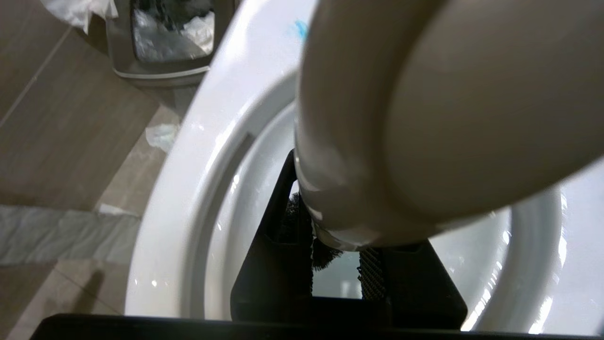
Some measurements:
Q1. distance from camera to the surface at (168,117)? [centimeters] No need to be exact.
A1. 71 centimeters

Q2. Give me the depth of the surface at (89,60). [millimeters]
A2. 503 millimeters

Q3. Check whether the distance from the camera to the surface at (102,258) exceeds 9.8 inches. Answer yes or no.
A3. Yes

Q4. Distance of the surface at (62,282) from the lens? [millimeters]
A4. 676 millimeters

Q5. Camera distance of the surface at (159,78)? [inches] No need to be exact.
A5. 16 inches

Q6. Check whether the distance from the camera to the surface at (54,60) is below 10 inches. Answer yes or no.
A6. No

